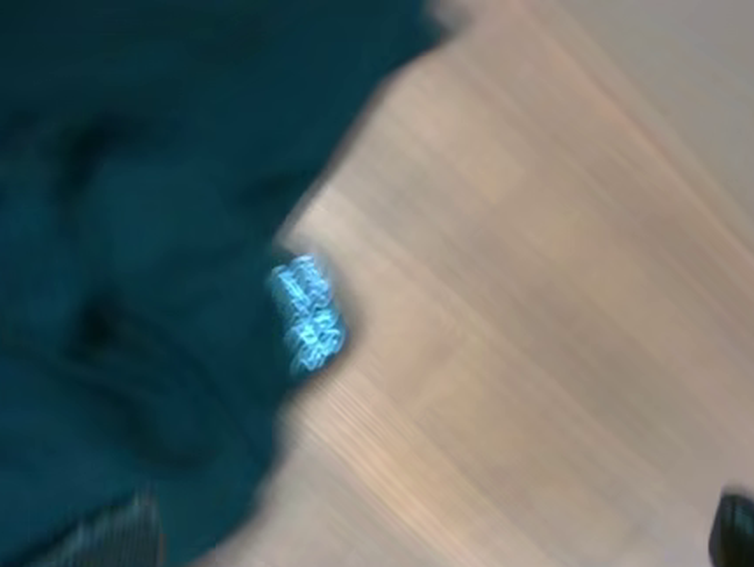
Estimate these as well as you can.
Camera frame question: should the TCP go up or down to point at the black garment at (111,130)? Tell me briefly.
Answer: Shift up, then it points at the black garment at (111,130).
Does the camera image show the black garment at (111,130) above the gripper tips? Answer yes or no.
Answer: Yes.
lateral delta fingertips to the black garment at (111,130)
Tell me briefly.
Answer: 15.8 centimetres left, approximately.
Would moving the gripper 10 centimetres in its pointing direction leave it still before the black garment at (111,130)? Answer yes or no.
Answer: yes
